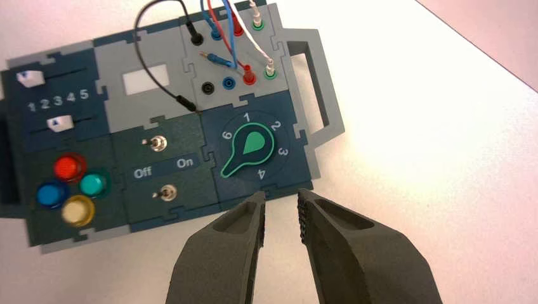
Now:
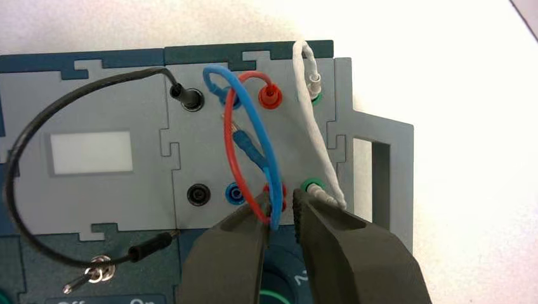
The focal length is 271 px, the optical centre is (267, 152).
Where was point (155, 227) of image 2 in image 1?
[186, 112]
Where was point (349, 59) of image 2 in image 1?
[275, 3]
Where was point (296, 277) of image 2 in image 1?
[272, 126]
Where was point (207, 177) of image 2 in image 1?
[211, 77]
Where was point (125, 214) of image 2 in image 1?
[168, 109]
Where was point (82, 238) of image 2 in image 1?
[145, 128]
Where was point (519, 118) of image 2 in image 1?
[408, 37]
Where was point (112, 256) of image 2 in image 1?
[164, 135]
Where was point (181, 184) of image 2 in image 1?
[197, 85]
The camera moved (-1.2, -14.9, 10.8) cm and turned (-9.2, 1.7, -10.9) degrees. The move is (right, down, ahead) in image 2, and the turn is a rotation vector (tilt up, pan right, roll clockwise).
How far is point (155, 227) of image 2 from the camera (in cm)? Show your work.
Same point in image 1: (186, 112)
Lens distortion: small
Without the rotation = (186, 112) rotated by (9.2, -1.7, 10.9) degrees = (187, 49)
Shift in y = 49 - 227 = -178 px
Pixels from centre = 49 - 152 = -103 px
Depth = (focal length * move down - pixels from centre * move ahead) / shift = (271 * (-14.9) - (-103) * 10.8) / (-178) = (-4037.9 - (-1112.4)) / (-178) = -2925.5 / (-178) = 16.4 cm
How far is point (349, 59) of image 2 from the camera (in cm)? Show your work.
Same point in image 1: (275, 3)
Lens distortion: small
Without the rotation = (275, 3) rotated by (9.2, -1.7, 10.9) degrees = (303, -55)
Shift in y = -55 - 59 = -114 px
Pixels from centre = -55 - 152 = -207 px
Depth = (focal length * move down - pixels from centre * move ahead) / shift = (271 * (-14.9) - (-207) * 10.8) / (-114) = (-4037.9 - (-2235.6)) / (-114) = -1802.3 / (-114) = 15.8 cm
